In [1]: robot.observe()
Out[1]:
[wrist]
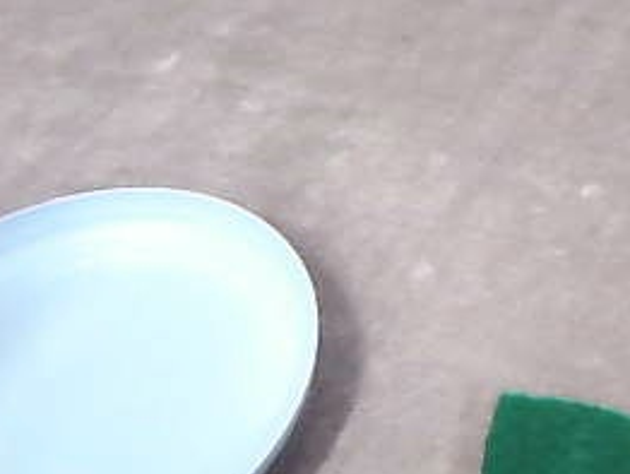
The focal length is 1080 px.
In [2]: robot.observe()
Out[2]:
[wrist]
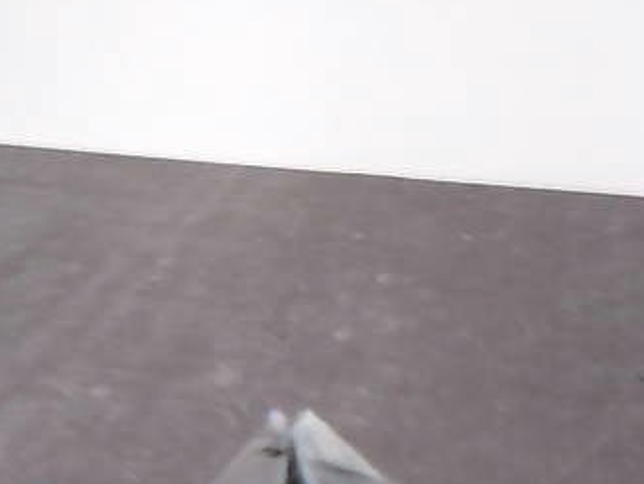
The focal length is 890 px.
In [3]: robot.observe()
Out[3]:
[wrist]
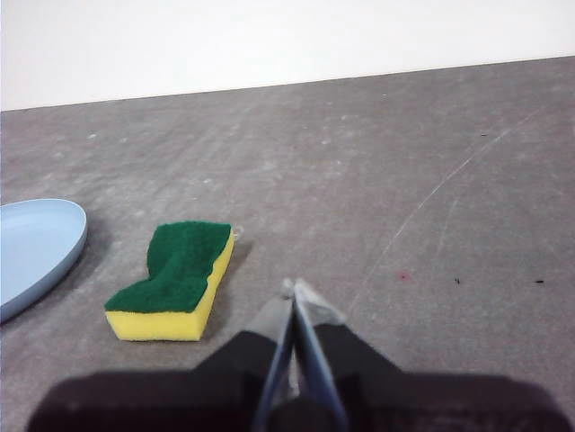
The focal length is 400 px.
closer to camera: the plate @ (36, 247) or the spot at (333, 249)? the spot at (333, 249)
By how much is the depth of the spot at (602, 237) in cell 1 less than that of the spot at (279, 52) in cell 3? 28.6 cm
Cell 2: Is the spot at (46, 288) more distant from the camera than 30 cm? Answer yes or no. yes
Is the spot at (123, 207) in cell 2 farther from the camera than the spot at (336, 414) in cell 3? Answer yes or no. yes
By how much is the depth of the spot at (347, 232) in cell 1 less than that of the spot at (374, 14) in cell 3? 18.6 cm
